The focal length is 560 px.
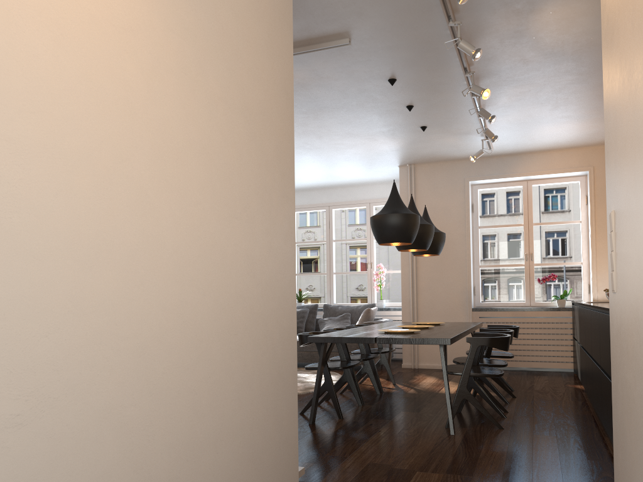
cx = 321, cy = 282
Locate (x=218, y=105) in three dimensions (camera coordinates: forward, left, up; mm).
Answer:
(2046, 381, 655)

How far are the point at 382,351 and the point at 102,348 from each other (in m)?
4.55

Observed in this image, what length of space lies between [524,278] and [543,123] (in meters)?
52.0

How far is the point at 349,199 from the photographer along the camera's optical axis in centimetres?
895

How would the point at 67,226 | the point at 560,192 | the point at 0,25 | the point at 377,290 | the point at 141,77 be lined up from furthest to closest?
the point at 560,192, the point at 377,290, the point at 141,77, the point at 67,226, the point at 0,25

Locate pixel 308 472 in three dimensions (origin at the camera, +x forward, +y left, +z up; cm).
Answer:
(311, 7, -106)

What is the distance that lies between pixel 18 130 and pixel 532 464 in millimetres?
3054

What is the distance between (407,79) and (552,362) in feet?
13.7

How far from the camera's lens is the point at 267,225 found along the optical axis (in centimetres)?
240

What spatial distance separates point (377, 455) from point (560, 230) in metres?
55.5

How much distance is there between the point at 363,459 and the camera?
3.33m

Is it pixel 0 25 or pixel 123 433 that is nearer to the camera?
pixel 0 25

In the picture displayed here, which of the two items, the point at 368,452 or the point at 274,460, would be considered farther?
the point at 368,452

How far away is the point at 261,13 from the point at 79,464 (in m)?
1.93

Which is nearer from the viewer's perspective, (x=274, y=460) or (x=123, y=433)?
(x=123, y=433)

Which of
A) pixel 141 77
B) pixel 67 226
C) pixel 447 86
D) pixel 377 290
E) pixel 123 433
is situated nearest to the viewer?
pixel 67 226

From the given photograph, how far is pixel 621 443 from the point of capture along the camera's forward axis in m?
1.95

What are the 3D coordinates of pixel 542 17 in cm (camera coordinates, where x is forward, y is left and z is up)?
(364, -145, 174)

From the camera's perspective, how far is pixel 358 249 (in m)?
65.1

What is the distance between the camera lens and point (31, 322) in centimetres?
127

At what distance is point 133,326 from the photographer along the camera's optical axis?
159 cm

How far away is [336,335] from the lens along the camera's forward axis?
4362mm

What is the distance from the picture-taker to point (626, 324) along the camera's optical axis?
70.1 inches
